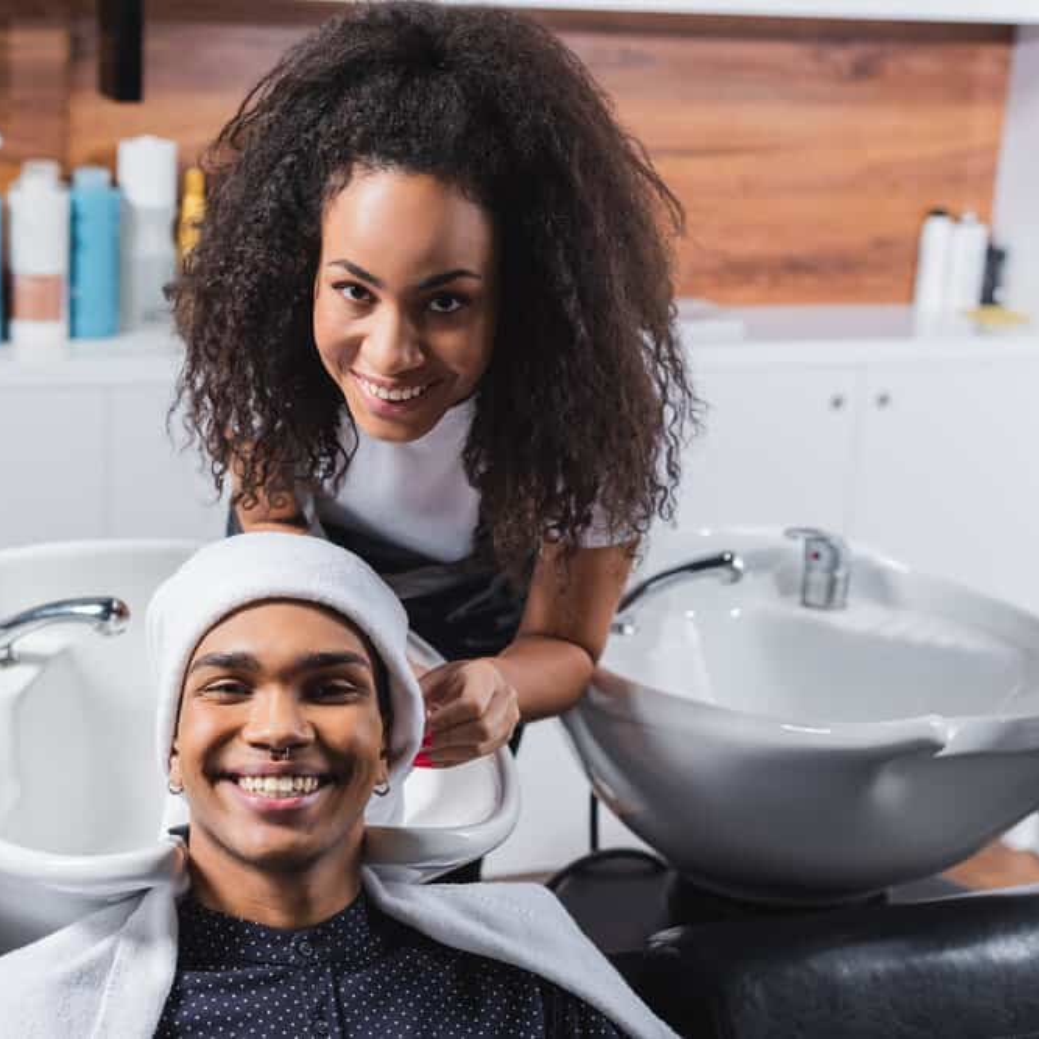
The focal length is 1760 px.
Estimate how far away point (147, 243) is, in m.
2.430
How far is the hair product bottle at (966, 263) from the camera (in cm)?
294.7
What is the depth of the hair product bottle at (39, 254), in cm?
234.0
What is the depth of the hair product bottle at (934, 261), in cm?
295.1
